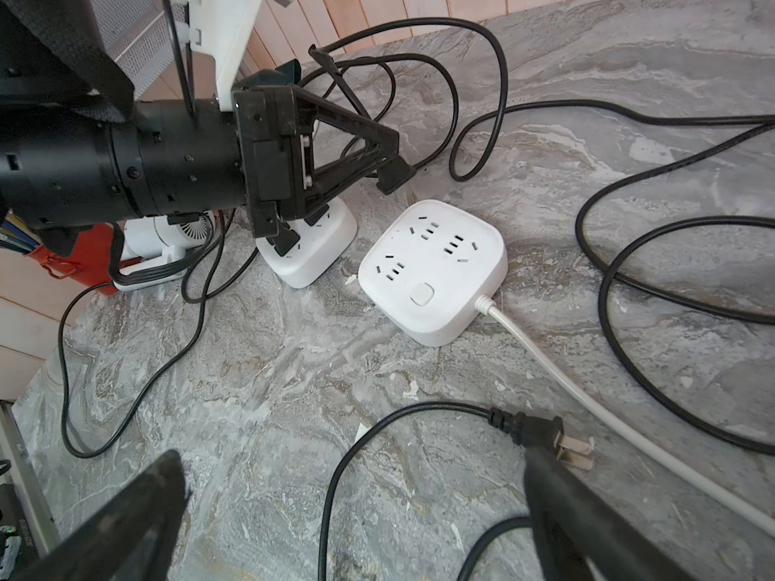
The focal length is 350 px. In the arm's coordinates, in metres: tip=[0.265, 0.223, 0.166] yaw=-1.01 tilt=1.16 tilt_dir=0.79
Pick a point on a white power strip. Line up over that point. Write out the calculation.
White power strip: at (433, 270)
Spot straight below the gripper: (478, 513)
Gap right in the picture ~ 0.001 m
Gap up in the picture ~ 0.143 m
Picture right, in the arm's axes = (cos(yaw), sin(yaw)) = (cos(-1.01), sin(-1.01)) = (0.532, -0.847)
Picture up, in the arm's axes = (-sin(yaw), cos(yaw)) = (0.847, 0.532)
Move = gap right * picture right + gap up * picture up = 0.001 * (0.532, -0.847) + 0.143 * (0.847, 0.532) = (0.122, 0.075) m
Target = tip + move = (0.265, 0.223) + (0.122, 0.075) = (0.387, 0.298) m
Distance to move = sqrt(0.122**2 + 0.075**2) = 0.143 m
Already lined up (within 0.02 m)? 0.143 >= 0.02, so no
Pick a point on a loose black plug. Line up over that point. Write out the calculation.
Loose black plug: at (536, 433)
Spot straight below the gripper: (478, 513)
Gap right in the picture ~ 0.043 m
Gap up in the picture ~ 0.033 m
Picture right, in the arm's axes = (cos(yaw), sin(yaw)) = (cos(-1.01), sin(-1.01)) = (0.532, -0.847)
Picture up, in the arm's axes = (-sin(yaw), cos(yaw)) = (0.847, 0.532)
Move = gap right * picture right + gap up * picture up = 0.043 * (0.532, -0.847) + 0.033 * (0.847, 0.532) = (0.051, -0.019) m
Target = tip + move = (0.265, 0.223) + (0.051, -0.019) = (0.316, 0.204) m
Distance to move = sqrt(0.051**2 + (-0.019)**2) = 0.054 m
Already lined up (within 0.02 m)? 0.054 >= 0.02, so no
